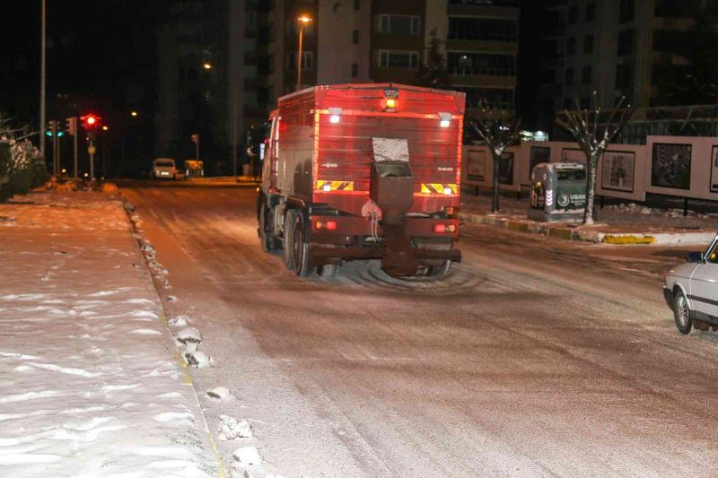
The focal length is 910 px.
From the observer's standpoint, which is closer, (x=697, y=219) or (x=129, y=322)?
(x=129, y=322)

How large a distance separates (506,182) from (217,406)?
34.5 metres

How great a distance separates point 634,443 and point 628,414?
0.80 meters

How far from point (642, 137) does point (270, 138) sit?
29578 millimetres

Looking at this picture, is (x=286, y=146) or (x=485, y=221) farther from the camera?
(x=485, y=221)

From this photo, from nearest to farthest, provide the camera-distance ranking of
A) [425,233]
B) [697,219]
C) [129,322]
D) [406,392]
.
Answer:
[406,392] < [129,322] < [425,233] < [697,219]

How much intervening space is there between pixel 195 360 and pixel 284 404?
1.83 m

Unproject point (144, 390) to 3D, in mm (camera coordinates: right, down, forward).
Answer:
(-1724, 1216, 7285)

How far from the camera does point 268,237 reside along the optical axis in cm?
1930

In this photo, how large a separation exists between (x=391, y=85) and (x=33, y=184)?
28.7 metres

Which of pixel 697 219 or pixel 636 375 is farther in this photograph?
pixel 697 219

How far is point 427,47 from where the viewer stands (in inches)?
2921

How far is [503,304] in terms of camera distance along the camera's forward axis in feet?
43.3

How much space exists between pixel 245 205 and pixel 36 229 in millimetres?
14133

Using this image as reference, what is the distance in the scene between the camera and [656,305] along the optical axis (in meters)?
13.3

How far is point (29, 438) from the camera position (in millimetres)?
5938

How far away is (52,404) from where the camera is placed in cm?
677

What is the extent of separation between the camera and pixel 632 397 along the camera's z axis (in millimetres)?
8070

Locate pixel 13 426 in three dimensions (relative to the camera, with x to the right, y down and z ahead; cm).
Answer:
(-236, 128, 620)

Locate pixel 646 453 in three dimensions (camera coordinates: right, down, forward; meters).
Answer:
(2.06, 1.53, 6.50)

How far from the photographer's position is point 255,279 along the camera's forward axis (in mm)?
15477

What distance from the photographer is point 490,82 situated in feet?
259

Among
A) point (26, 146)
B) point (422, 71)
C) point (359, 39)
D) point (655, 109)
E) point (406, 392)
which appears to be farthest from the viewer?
point (359, 39)
